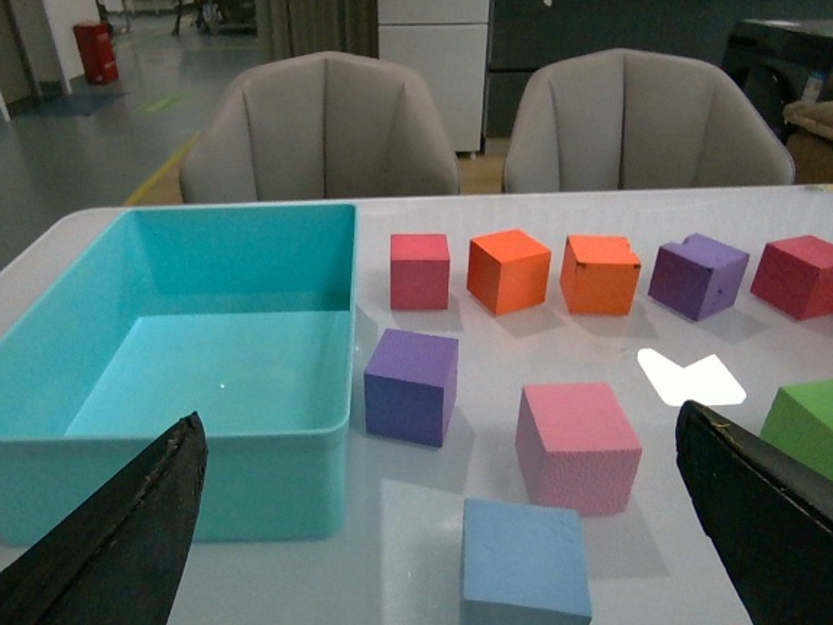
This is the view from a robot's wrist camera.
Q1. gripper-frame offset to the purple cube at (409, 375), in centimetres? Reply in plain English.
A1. It's 1.8 centimetres to the right, 18.8 centimetres down and 24.2 centimetres forward.

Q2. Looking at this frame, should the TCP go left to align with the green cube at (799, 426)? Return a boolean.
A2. False

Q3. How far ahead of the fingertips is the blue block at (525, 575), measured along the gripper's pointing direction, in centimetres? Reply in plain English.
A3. 9.2 centimetres ahead.

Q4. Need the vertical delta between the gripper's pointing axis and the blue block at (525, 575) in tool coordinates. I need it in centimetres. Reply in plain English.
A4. Shift 18.9 centimetres down to line up.

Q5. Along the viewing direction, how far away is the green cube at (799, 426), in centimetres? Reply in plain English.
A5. It's about 37.2 centimetres away.

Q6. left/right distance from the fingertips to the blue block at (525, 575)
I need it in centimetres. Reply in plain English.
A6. Should be 6.5 centimetres to the right.

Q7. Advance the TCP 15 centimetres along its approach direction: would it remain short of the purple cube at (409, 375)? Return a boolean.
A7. True

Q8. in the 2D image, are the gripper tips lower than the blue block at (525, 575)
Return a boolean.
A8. False.

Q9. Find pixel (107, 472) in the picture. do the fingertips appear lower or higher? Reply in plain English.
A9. The fingertips are higher in the picture.

